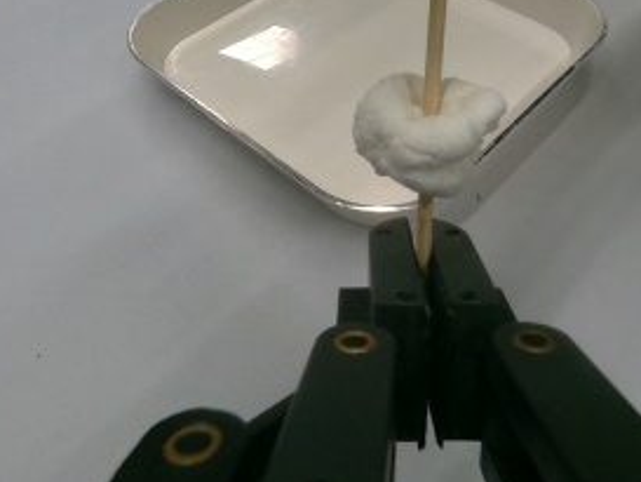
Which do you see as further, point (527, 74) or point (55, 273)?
point (527, 74)

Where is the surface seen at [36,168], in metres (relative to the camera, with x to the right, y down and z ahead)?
(-0.103, -0.027, 0.192)

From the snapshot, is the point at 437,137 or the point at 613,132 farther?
the point at 613,132

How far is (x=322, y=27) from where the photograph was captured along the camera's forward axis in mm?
225

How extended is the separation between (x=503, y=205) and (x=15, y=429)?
15.7 centimetres

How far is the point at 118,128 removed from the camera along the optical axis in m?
0.200

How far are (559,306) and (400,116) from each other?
0.354 feet

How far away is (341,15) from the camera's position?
22.8 cm

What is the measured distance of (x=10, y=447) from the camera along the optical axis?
0.452ft

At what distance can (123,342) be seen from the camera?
152mm

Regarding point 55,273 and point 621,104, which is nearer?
point 55,273

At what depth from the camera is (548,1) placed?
0.690ft

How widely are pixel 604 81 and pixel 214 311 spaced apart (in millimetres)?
176

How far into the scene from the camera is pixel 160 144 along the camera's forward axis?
19.4 centimetres

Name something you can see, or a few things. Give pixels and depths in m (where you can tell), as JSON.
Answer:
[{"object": "tray", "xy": [214, 19], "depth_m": 0.230}, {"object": "thin wooden skewer", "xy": [433, 90], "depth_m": 0.065}, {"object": "white doughy ring", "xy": [428, 132]}]

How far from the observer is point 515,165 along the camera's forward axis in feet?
0.580

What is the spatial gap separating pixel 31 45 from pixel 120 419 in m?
0.180

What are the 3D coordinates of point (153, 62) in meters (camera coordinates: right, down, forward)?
(-0.067, -0.072, 0.209)
